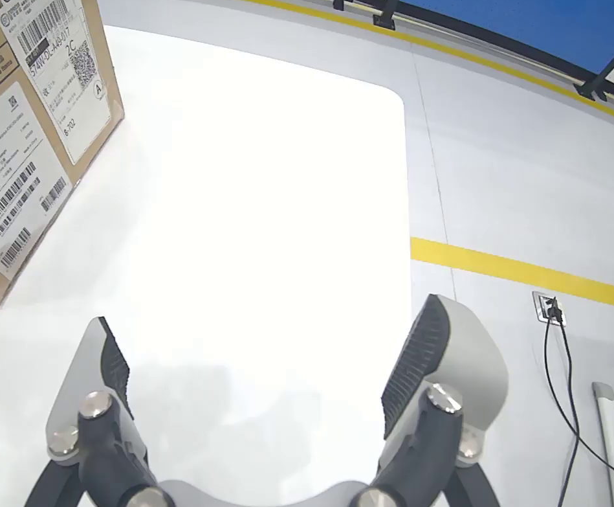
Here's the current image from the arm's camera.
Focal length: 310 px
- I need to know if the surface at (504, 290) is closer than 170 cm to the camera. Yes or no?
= Yes.
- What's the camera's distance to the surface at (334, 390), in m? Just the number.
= 0.226
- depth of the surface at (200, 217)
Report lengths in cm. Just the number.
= 27.9
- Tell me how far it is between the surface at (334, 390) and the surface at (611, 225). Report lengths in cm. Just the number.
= 186.9
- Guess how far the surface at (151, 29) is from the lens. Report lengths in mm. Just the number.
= 1543
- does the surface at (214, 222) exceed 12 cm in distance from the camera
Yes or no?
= Yes.
